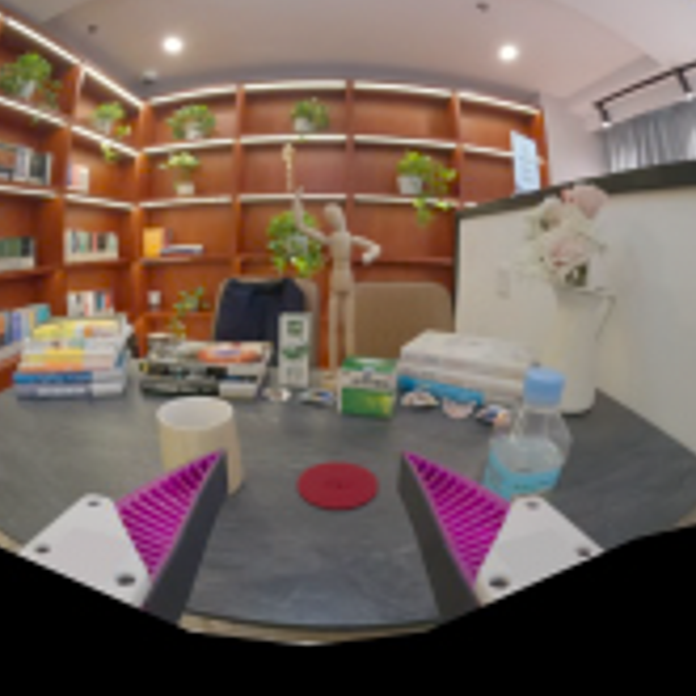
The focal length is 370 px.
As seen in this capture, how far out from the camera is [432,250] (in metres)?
2.587

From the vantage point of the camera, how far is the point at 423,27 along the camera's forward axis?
59.62 inches

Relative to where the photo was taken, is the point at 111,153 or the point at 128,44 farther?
the point at 111,153

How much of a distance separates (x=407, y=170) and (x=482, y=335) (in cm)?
149.3

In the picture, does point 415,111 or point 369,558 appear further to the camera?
point 415,111

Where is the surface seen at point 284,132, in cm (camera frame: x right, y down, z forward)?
(-41.2, -147.6, 220.5)

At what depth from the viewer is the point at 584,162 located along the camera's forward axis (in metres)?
2.132

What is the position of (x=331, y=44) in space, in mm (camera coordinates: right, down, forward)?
(-52, -1930, 1764)

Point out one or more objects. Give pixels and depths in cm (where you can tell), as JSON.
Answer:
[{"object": "red round coaster", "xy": [339, 487], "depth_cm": 38.4}, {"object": "white container", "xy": [200, 436], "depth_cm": 32.0}, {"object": "green box", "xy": [369, 385], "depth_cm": 55.2}, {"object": "white partition", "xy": [664, 284]}, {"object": "blue cap", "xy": [546, 390], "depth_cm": 23.0}]

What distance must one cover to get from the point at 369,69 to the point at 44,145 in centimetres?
224.8

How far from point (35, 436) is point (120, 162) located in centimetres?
280.2

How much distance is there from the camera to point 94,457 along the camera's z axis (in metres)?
0.368

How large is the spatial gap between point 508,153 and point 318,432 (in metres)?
2.700

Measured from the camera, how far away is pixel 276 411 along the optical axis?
0.570 m

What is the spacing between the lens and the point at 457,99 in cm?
213.8

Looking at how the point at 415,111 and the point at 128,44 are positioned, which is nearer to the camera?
the point at 128,44

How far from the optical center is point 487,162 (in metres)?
2.417

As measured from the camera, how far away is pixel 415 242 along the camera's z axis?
256.6cm
